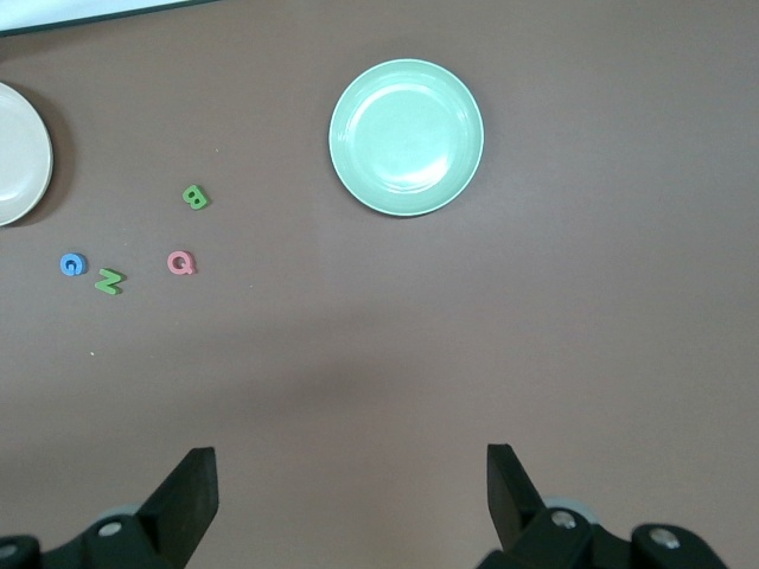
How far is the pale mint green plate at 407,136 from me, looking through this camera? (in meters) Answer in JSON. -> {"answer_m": 0.601}
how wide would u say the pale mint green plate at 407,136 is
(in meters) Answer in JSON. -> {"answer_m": 0.198}
